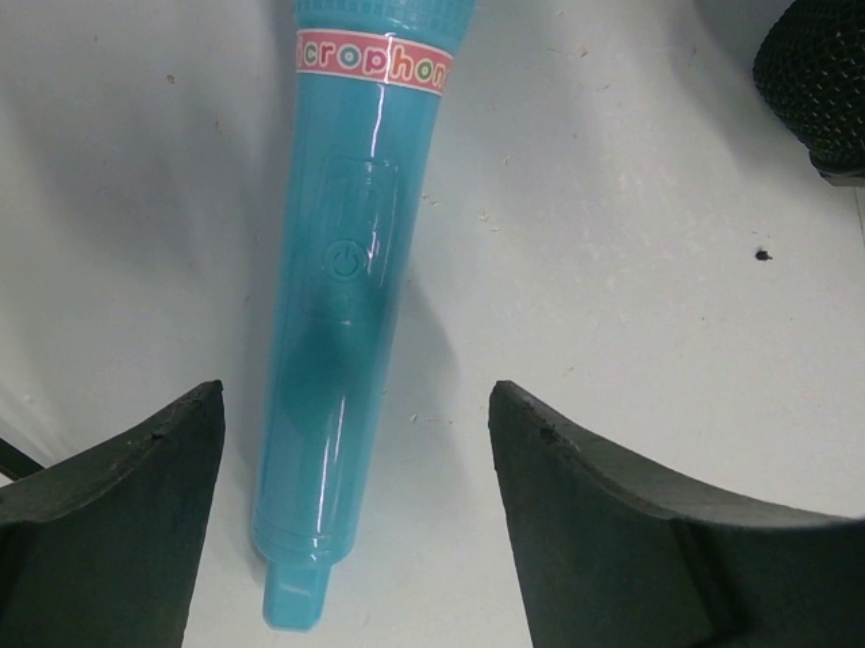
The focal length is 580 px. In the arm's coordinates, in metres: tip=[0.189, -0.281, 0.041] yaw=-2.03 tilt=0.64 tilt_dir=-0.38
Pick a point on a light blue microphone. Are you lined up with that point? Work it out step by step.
Light blue microphone: pixel (380, 46)
Where the gripper would land, going straight down: (356, 394)
Error right in the picture ≈ 0.007 m
Error up in the picture ≈ 0.081 m
Picture right, in the arm's axes = (cos(yaw), sin(yaw)) = (cos(-2.03), sin(-2.03)) = (-0.443, -0.896)
Picture up, in the arm's axes = (-sin(yaw), cos(yaw)) = (0.896, -0.443)
Move = error right × picture right + error up × picture up = 0.007 × (-0.443, -0.896) + 0.081 × (0.896, -0.443) = (0.069, -0.042) m
Goal = tip + move = (0.189, -0.281) + (0.069, -0.042) = (0.258, -0.323) m
Length of the move = √(0.069² + (-0.042)²) = 0.081 m
Lined up (within 0.02 m)? 0.081 ≥ 0.02, so no
